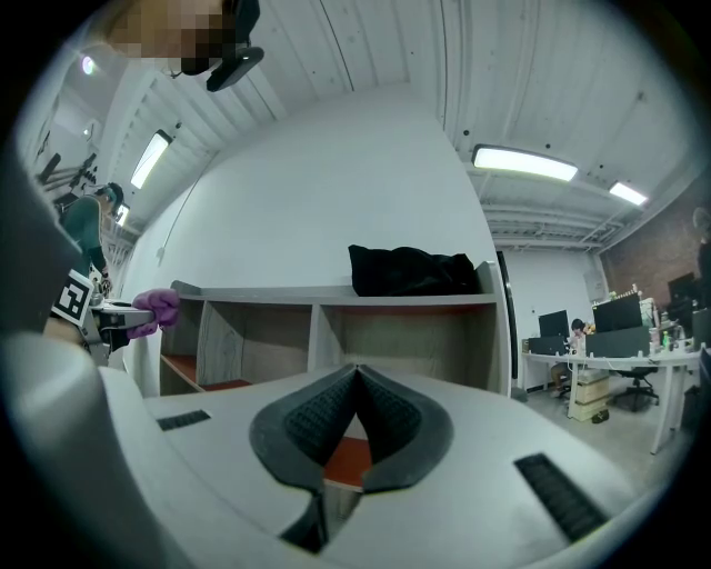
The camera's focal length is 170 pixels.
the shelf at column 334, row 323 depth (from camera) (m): 0.295
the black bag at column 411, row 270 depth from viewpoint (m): 0.268
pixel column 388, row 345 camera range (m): 0.324
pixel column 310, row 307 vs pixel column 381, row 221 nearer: pixel column 310, row 307
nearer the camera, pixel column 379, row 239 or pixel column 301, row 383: pixel column 301, row 383
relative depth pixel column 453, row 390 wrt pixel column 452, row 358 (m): -0.222
